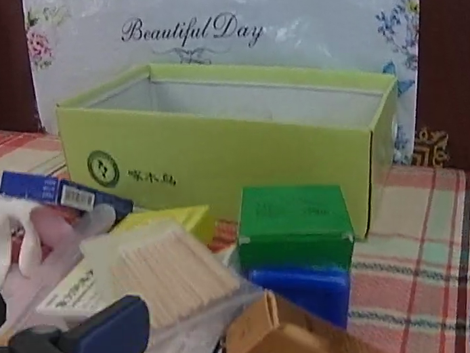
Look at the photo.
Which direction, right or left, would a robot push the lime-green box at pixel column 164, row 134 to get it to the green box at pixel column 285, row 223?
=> Right
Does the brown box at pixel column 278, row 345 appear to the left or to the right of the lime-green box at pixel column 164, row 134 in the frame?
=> Right
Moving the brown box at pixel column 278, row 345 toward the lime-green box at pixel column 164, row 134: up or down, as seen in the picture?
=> Up
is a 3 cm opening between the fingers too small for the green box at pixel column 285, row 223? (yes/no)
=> Yes
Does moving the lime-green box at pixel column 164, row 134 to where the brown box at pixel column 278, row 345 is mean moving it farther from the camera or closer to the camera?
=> Closer
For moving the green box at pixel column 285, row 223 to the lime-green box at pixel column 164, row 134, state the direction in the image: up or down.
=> Up
